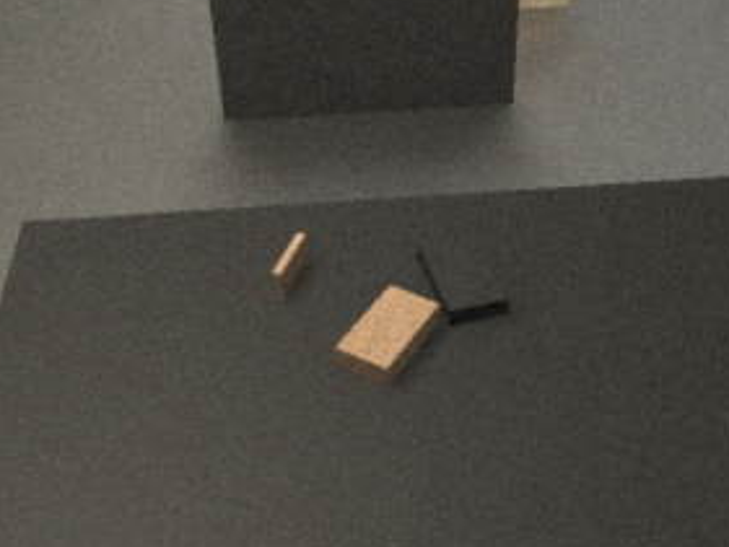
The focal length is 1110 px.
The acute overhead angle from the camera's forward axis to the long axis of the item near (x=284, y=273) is 21 deg.
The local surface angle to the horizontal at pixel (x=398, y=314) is 0 deg.
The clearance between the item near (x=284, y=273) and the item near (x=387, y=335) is 9.5 centimetres.
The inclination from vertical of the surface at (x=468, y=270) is 90 deg.
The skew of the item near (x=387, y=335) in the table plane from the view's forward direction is 33 deg.
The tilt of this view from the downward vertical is 49 deg.
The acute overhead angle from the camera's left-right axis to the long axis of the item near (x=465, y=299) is 75 deg.
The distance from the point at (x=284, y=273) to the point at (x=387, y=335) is 13.2 centimetres.
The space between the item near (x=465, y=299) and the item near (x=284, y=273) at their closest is 11.3 centimetres.
